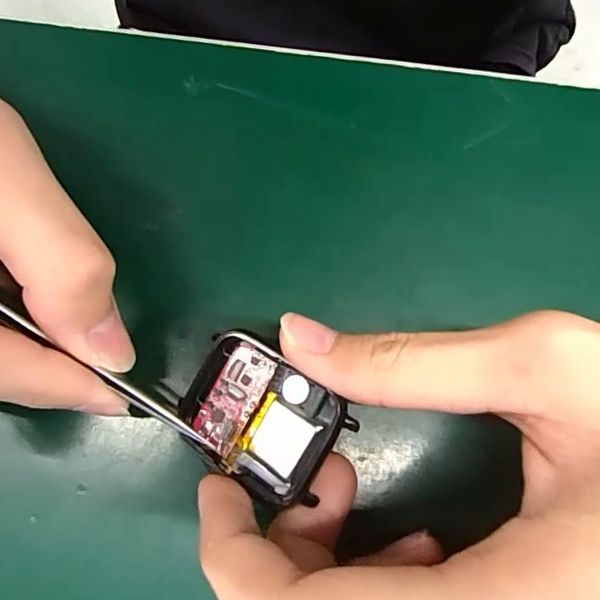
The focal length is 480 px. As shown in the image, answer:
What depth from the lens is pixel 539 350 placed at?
105 mm

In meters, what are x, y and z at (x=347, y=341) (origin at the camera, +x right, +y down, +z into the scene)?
(0.012, 0.011, 0.125)

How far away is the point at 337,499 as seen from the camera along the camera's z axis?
12.7 centimetres

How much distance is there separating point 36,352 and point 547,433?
11.6 centimetres

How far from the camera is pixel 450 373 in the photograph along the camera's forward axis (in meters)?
0.112

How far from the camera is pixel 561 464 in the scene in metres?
0.095

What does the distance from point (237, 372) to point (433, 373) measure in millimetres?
55

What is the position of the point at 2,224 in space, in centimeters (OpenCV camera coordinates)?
(-6.8, -1.7, 11.0)

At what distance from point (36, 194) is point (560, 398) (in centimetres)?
12.5

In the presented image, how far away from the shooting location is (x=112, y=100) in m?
0.186

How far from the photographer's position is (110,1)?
1209 millimetres

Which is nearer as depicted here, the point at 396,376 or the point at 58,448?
the point at 396,376

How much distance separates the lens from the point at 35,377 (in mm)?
113

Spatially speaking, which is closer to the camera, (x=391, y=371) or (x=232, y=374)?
(x=391, y=371)

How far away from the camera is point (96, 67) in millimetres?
181

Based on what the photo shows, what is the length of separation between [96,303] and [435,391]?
0.086 m

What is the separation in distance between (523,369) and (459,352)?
1.4 centimetres

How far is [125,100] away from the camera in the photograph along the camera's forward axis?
0.619ft

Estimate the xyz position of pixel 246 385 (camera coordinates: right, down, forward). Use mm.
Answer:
(-15, 24, 136)

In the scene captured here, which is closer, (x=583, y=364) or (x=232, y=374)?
(x=583, y=364)

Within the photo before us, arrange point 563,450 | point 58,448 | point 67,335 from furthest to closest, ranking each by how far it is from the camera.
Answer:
1. point 58,448
2. point 67,335
3. point 563,450

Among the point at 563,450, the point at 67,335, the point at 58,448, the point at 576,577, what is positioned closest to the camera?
the point at 576,577
